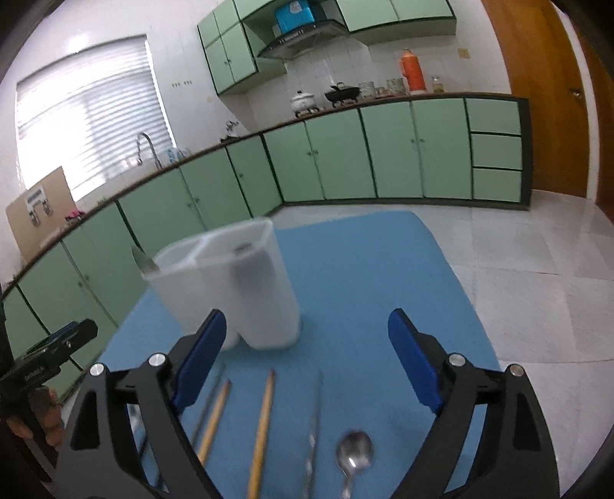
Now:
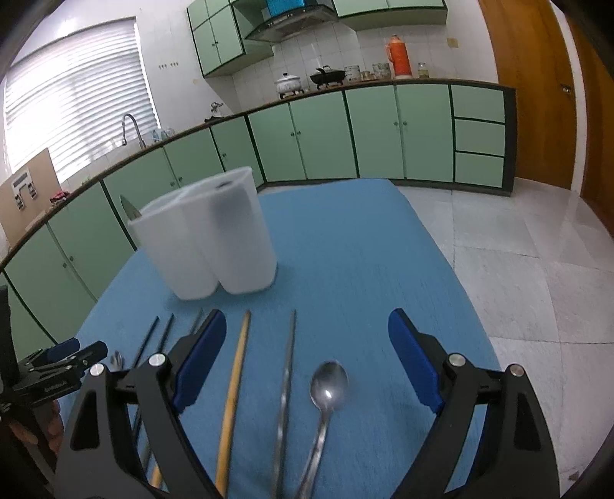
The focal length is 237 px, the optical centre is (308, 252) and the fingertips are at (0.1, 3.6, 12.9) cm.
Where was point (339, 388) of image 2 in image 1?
[364, 457]
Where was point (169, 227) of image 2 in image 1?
[186, 284]
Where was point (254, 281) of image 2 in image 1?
[277, 336]
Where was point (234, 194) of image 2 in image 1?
[255, 258]
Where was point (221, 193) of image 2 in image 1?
[242, 259]
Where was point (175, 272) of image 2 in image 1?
[191, 320]
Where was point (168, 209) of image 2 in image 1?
[185, 269]
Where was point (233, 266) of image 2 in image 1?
[255, 324]
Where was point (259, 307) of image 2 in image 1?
[284, 366]
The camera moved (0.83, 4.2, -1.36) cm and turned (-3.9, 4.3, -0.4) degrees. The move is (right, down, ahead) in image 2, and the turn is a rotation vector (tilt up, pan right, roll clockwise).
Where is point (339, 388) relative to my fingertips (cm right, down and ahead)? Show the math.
Same point in image 1: (364, 457)
Lens distortion: too large to triangulate
Depth ≈ 14.4 cm
Right of the camera ≈ 2.2 cm
Down from the camera ≈ 9.5 cm
From the fingertips = (right, down, depth) − fingertips = (2.2, 9.5, 14.4) − (0.1, 3.6, 12.9) = (2.1, 5.9, 1.5) cm
Between the fingers? no
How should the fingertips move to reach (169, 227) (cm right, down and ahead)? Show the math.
Same point in image 1: (186, 284)
Lens distortion: too large to triangulate
Depth ≈ 20.7 cm
Right of the camera ≈ -14.0 cm
Down from the camera ≈ -2.5 cm
From the fingertips = (right, down, depth) − fingertips = (-14.0, -2.5, 20.7) − (0.1, 3.6, 12.9) = (-14.1, -6.1, 7.8) cm
Between the fingers? no
